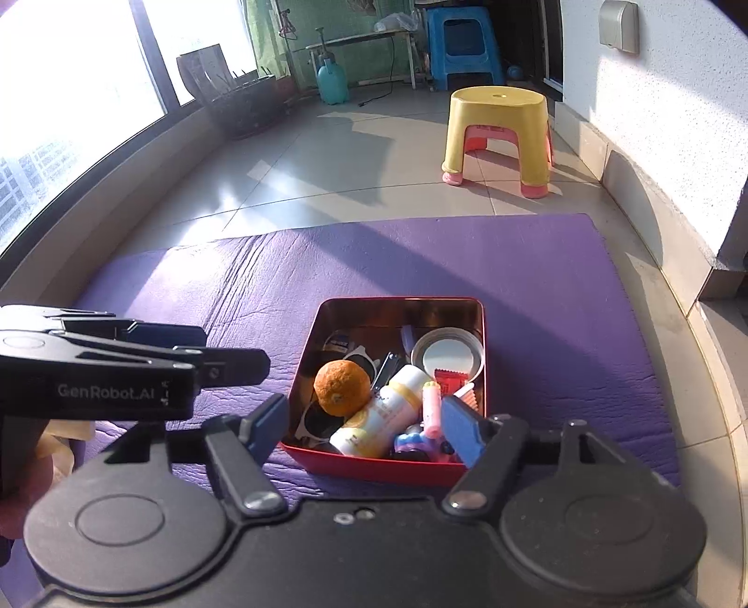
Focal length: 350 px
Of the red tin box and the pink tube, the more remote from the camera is the red tin box.
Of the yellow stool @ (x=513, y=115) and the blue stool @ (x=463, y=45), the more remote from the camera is the blue stool.
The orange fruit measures 5 cm across.
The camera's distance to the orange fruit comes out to 31 cm.
